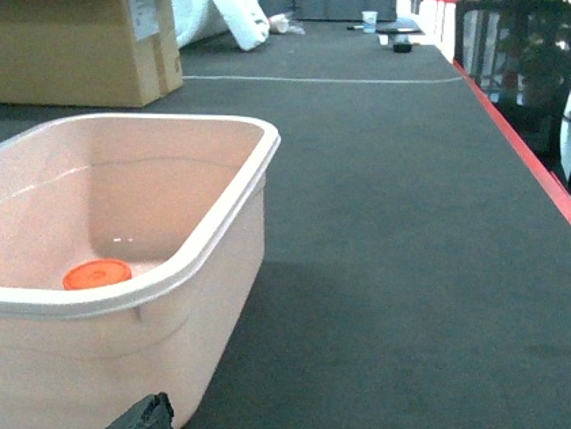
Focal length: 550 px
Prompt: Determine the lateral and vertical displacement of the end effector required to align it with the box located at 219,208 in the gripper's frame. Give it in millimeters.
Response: Shift 88 millimeters to the left and 59 millimeters down.

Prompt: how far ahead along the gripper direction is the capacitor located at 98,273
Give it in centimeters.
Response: About 27.4 centimeters along the axis.

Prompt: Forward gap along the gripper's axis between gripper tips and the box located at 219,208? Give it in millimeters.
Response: 247 millimeters in the pointing direction.

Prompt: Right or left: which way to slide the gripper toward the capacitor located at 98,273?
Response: The capacitor located at 98,273? left.

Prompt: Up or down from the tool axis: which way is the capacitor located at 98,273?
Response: You'd move down.

